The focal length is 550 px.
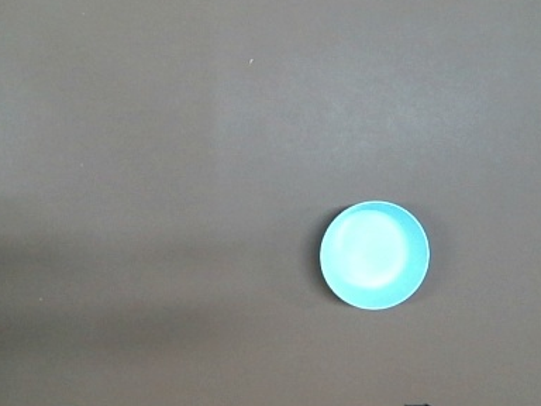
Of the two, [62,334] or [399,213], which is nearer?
[399,213]

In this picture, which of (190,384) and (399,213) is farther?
(190,384)

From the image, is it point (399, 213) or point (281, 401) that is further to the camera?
point (281, 401)

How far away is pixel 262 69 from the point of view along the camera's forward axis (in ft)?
2.050

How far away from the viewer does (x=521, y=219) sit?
0.633 metres

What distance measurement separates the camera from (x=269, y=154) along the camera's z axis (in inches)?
24.89

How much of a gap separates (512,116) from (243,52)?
1.042 feet

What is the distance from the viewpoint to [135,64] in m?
0.627

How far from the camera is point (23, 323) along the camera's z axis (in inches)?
25.65

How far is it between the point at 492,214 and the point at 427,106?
0.487ft

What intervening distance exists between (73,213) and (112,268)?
7.8 centimetres

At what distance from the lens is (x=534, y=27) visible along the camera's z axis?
2.022 feet

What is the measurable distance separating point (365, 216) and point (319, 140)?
103 mm

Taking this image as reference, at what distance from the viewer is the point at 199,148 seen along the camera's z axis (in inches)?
24.91

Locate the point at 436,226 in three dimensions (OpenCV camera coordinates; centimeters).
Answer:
(19.4, 2.7, 63.5)

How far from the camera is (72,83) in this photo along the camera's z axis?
2.066 feet

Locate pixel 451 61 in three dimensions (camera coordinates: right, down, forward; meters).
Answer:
(0.206, -0.161, 0.621)

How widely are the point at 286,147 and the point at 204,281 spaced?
184mm

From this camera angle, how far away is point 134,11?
62.3 cm

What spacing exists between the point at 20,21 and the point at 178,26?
0.590 ft

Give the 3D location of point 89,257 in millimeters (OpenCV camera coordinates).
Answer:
(-213, 64, 645)
